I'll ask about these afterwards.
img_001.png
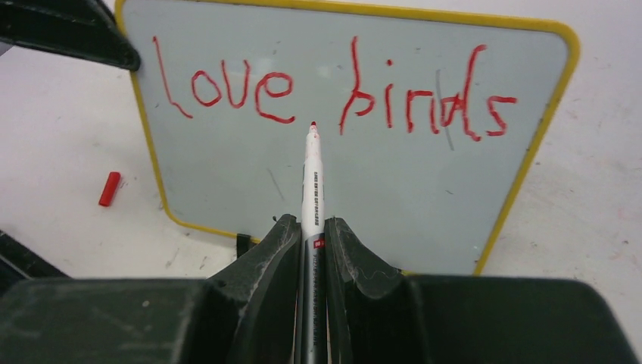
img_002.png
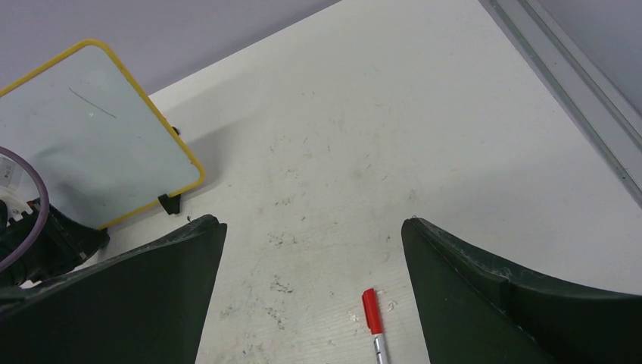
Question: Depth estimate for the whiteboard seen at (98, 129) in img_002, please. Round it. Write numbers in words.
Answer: forty centimetres

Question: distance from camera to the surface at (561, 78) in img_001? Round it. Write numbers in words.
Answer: eighteen centimetres

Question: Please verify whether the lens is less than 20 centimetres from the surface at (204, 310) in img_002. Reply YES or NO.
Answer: YES

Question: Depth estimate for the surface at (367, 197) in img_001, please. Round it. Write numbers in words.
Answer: twenty-six centimetres

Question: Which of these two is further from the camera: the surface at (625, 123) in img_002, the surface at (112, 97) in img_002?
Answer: the surface at (112, 97) in img_002

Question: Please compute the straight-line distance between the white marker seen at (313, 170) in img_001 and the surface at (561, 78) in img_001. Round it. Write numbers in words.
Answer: fifteen centimetres

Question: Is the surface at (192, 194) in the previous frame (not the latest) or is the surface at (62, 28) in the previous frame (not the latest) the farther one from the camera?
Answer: the surface at (192, 194) in the previous frame (not the latest)

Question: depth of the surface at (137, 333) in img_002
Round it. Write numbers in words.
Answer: eight centimetres

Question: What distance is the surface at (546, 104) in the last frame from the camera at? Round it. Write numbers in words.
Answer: thirty-six centimetres

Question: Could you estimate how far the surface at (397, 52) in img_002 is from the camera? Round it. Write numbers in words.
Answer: forty-six centimetres

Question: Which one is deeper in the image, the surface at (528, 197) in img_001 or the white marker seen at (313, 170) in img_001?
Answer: the surface at (528, 197) in img_001

